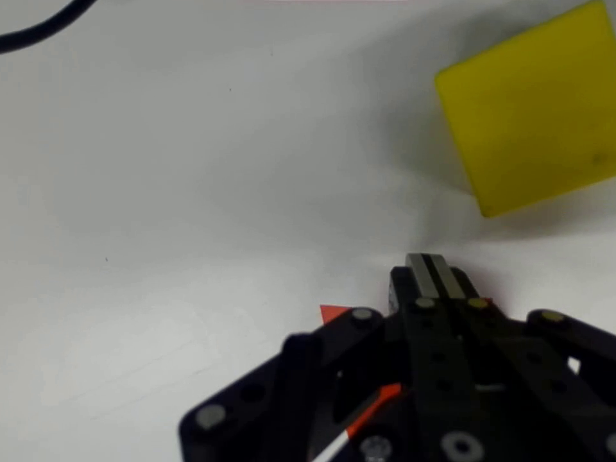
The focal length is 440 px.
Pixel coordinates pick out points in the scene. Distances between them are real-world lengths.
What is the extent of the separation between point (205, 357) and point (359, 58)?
180mm

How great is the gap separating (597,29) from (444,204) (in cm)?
8.8

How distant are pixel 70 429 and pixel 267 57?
27.5 cm

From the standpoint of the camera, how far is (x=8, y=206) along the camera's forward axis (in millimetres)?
286

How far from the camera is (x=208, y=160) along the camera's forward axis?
0.229m

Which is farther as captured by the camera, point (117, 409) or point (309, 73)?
point (117, 409)

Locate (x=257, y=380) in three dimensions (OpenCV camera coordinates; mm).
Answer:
(-11, 34, 99)

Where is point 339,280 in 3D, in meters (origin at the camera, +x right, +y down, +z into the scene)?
(0.016, 0.024, 0.215)

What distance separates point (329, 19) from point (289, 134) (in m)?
0.054

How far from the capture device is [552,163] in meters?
0.128

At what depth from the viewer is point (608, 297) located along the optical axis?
0.568ft

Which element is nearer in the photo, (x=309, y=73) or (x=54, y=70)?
(x=309, y=73)

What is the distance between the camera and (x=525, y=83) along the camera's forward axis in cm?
12.6

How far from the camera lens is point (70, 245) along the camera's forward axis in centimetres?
27.5

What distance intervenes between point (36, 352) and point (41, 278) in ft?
0.178

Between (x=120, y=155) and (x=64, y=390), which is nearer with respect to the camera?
(x=120, y=155)

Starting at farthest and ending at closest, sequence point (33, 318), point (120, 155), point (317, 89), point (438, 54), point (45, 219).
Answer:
point (33, 318) → point (45, 219) → point (120, 155) → point (317, 89) → point (438, 54)

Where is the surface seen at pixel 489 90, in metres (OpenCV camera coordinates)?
(0.055, -0.043, 0.130)

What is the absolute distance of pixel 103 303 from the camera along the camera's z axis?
27.4 centimetres

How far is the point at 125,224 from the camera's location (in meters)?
0.256

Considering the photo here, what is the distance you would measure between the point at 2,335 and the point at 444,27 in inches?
13.09

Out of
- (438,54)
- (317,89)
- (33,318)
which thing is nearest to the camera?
(438,54)

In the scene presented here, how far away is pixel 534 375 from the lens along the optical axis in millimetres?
87
